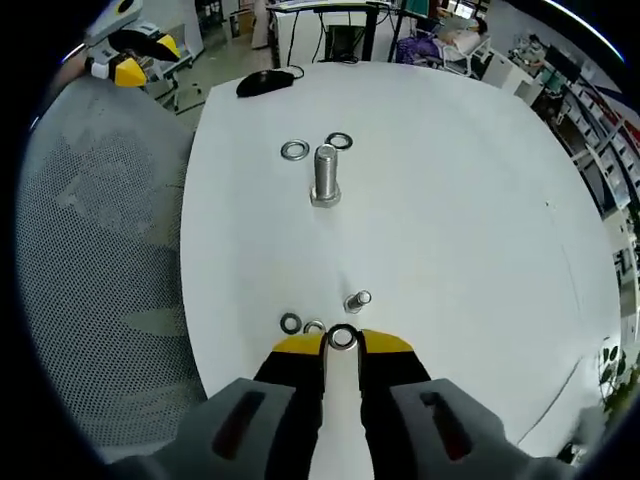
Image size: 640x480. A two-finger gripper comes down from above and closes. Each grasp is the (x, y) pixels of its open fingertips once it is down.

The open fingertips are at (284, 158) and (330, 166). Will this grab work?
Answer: No

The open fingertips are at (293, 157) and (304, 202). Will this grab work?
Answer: No

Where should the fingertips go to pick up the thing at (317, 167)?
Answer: [[307, 162], [348, 186]]

